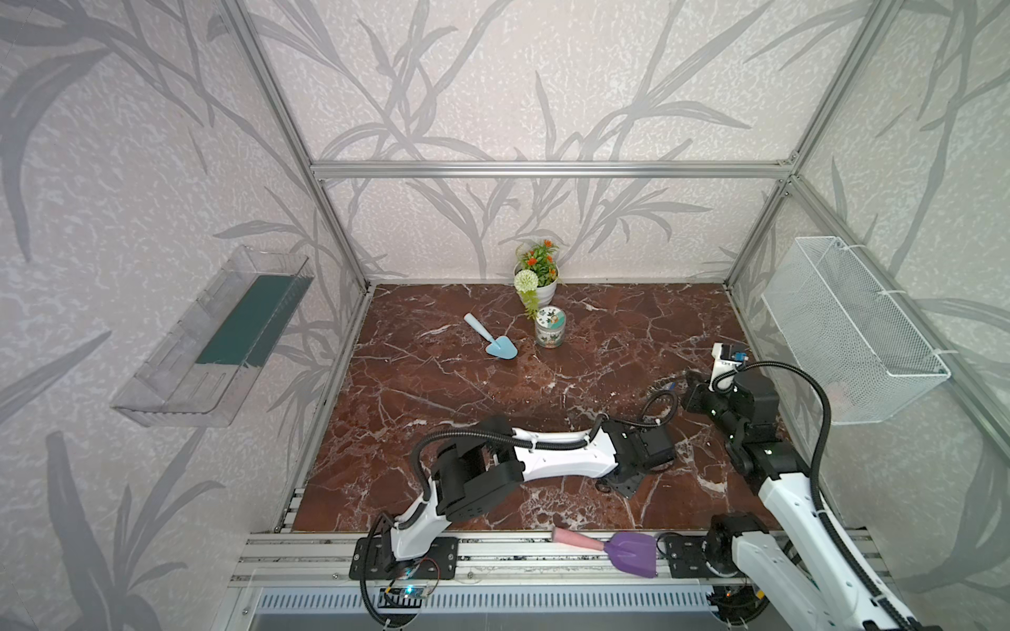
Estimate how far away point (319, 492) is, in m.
0.840
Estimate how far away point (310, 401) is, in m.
1.001
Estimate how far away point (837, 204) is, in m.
0.870
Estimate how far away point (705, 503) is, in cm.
82.0
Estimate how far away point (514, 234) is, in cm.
116.1
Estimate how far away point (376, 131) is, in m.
0.914
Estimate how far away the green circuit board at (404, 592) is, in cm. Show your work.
Actual size ≈ 9.0 cm
Opposite edges: (379, 592), (428, 592)
Size in the image = 428 − 379 = 49 px
Focal length ≈ 390 px
Depth = focal length × actual size / size in the image = 390 × 9.0 / 49 = 71.6 cm
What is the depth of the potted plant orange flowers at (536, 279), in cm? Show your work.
Actual size ≈ 19.0 cm
Opposite edges: (536, 245), (536, 313)
Size in the image = 313 − 245 = 68 px
Depth = focal length × actual size / size in the image = 390 × 19.0 / 68 = 109.0 cm
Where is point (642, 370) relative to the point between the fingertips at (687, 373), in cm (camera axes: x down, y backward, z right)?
2.6, -21.8, -3.5
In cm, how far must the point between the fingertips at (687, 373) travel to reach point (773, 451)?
25.9
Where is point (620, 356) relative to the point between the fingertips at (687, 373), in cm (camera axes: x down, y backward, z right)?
-0.9, -24.8, -8.5
